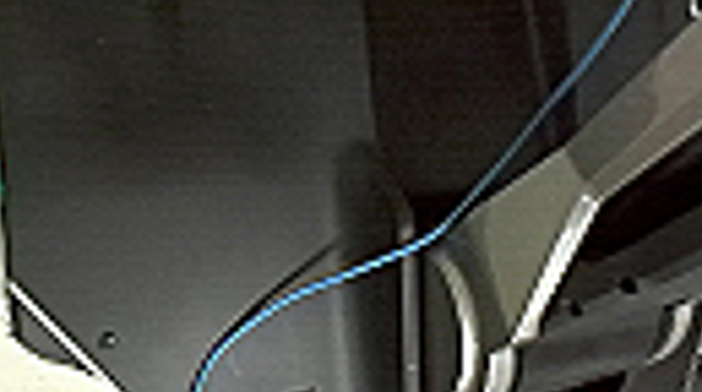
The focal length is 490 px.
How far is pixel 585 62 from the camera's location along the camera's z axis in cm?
42.9

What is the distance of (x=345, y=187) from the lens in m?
0.356

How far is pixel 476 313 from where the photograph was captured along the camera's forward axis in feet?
0.930

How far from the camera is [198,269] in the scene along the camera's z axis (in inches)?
13.21

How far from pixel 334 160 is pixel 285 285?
0.094m

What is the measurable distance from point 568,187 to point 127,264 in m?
0.269

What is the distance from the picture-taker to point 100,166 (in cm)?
32.3

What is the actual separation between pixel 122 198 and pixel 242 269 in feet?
0.288

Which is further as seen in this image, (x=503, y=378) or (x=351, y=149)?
(x=351, y=149)

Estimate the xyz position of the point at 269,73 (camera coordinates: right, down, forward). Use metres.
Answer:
(-0.056, -0.085, 0.349)

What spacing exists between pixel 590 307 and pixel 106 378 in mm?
285

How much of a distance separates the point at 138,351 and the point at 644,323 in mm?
325

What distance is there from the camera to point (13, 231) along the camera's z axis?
0.307 m

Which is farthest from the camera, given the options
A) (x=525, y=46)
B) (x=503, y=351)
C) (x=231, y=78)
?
(x=525, y=46)

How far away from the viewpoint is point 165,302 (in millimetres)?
330

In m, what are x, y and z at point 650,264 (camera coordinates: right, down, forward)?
(0.129, 0.029, 0.205)

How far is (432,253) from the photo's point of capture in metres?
0.302

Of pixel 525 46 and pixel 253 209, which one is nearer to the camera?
pixel 253 209

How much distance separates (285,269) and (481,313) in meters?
0.138

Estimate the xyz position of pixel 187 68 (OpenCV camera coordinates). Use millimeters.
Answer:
(-108, -85, 337)

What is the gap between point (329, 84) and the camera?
359mm

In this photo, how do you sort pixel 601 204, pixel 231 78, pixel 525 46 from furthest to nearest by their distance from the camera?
pixel 525 46
pixel 231 78
pixel 601 204
